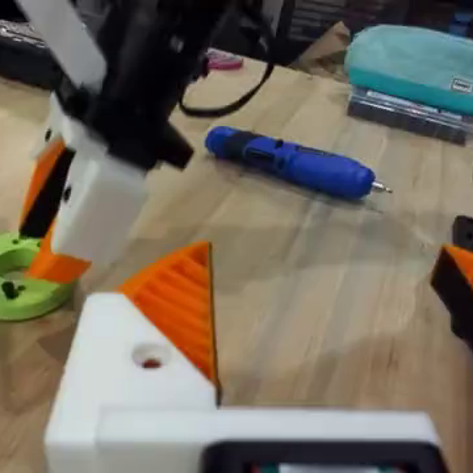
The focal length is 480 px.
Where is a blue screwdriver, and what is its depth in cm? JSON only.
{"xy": [321, 171], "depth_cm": 53.9}
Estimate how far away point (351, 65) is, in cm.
77.6
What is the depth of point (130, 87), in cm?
24.6
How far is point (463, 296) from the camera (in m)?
0.155
